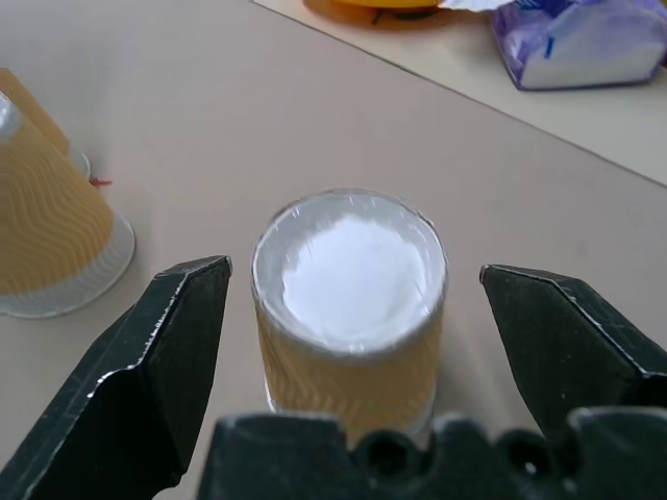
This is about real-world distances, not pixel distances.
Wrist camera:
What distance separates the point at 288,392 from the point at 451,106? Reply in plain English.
roughly 24.2 cm
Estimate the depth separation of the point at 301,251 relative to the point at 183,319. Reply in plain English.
2.9 cm farther.
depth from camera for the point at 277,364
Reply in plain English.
Approximately 10.5 cm.
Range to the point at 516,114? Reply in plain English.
The depth is 27.5 cm.
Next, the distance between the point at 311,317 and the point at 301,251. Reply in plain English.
I get 1.8 cm.
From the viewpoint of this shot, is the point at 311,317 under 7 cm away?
No
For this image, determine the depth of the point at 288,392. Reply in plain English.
About 10.9 cm from the camera.
